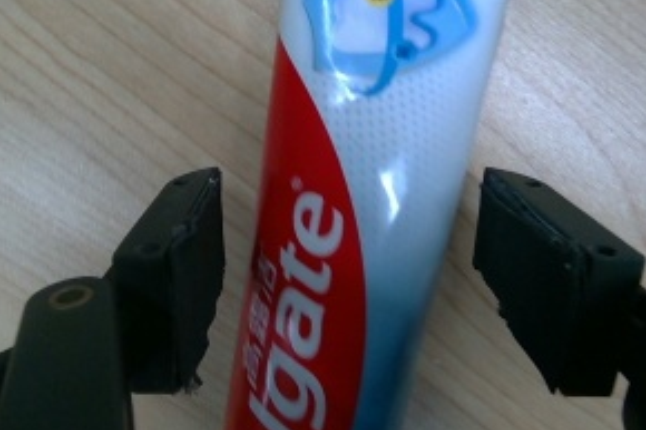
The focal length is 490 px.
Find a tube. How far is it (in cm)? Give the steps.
Position in the image: (373, 186)
Opposite edges: (267, 160), (461, 187)
Size in the image = √((461 − 267)² + (187 − 160)²) = 196 px
Physical size ≈ 3.7 cm
Distance = focal length × physical size ÷ size in the image = 490 × 3.7 ÷ 196 = 9.2 cm
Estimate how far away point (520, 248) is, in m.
0.079
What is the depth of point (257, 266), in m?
0.085
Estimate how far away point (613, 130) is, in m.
0.112
